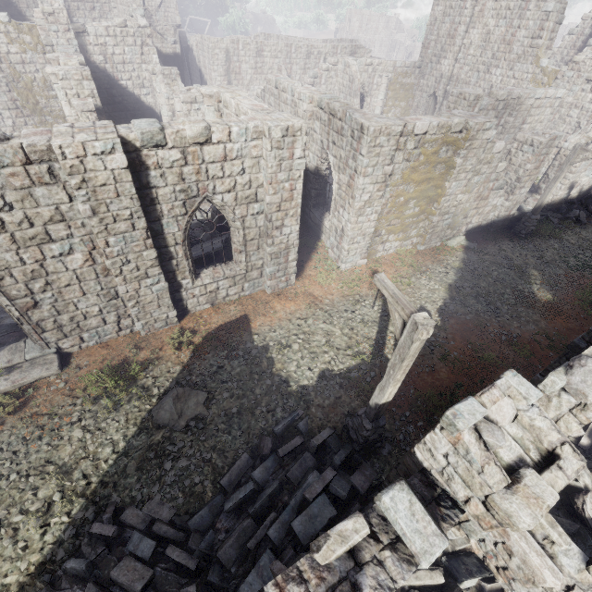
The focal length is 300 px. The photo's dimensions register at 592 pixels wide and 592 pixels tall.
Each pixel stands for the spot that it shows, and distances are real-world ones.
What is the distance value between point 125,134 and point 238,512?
909cm

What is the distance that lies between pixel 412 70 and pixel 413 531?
3723 cm

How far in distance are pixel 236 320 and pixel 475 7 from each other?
3199 centimetres

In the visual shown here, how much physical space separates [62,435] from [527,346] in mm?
14968

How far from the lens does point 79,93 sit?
13.1 m

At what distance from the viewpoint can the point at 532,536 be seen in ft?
13.5

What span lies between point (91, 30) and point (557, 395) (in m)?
29.1

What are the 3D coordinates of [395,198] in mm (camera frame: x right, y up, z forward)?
(4244, 4165, 12633)

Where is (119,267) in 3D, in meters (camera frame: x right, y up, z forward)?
(-5.12, 0.82, 8.60)

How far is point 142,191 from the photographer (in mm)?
7969

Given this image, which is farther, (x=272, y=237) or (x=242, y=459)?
(x=272, y=237)

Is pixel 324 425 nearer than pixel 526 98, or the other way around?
pixel 324 425

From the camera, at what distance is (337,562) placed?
3.41 m

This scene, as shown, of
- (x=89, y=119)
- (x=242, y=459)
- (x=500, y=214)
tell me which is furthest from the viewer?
(x=500, y=214)

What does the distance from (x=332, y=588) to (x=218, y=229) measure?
1413cm

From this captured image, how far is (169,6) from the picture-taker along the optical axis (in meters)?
34.8

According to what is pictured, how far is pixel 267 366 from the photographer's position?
9.82 m

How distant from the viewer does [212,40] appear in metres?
24.3

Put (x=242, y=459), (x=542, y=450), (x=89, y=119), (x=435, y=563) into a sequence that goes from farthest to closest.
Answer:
1. (x=89, y=119)
2. (x=242, y=459)
3. (x=435, y=563)
4. (x=542, y=450)

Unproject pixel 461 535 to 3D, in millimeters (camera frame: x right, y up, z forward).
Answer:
(2606, -3774, 4672)

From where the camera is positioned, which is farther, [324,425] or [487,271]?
[487,271]

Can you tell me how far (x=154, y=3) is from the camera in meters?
34.6

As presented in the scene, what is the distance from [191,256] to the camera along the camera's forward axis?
33.3 ft
